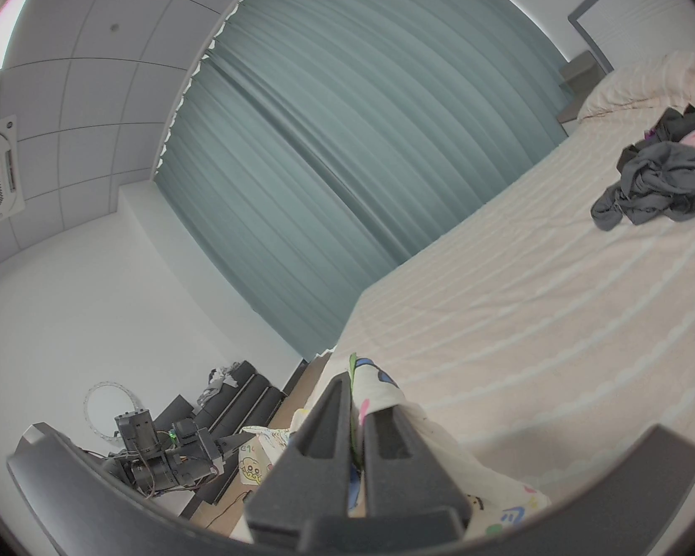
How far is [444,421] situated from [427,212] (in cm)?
122.2

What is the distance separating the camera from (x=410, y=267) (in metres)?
1.04

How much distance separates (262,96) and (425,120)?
1.18 meters

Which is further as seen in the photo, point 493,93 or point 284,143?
point 284,143

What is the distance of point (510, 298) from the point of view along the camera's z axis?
38.7 cm

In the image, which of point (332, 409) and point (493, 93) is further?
point (493, 93)

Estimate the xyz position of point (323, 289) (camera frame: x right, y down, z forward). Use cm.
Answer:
(-20.5, 9.7, 183.2)

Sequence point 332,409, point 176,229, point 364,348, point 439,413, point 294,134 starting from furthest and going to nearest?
point 176,229 → point 294,134 → point 364,348 → point 439,413 → point 332,409

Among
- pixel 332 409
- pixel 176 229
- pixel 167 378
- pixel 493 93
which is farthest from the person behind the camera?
pixel 176 229

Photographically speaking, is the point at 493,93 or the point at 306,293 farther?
the point at 306,293

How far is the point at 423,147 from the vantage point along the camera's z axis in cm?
111.4

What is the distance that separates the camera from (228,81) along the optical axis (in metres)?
1.22

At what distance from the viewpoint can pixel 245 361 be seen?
1900 millimetres

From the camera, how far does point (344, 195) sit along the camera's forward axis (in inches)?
55.35

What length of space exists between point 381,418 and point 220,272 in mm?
2505

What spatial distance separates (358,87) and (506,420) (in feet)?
5.25

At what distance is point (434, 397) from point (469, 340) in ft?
0.44

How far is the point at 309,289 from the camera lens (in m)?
1.88

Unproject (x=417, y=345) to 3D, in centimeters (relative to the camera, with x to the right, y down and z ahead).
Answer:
(17.6, 17.3, 52.7)

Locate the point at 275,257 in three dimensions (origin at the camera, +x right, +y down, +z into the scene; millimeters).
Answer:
(-632, -174, 1842)

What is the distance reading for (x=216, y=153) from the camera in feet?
5.09

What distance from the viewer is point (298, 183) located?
4.811 feet

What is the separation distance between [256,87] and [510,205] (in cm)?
182.1
